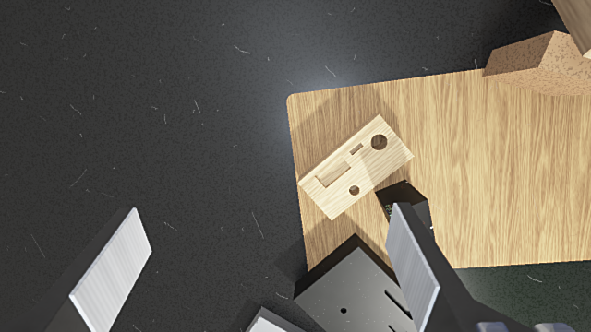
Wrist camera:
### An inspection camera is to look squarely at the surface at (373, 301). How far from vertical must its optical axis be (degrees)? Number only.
0

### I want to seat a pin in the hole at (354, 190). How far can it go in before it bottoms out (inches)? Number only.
1

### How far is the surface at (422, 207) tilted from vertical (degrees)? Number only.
58

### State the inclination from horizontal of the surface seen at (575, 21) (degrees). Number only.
90

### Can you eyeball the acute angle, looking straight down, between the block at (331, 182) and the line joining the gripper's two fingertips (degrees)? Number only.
41

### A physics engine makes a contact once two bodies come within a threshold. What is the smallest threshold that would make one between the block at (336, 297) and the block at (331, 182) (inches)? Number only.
2

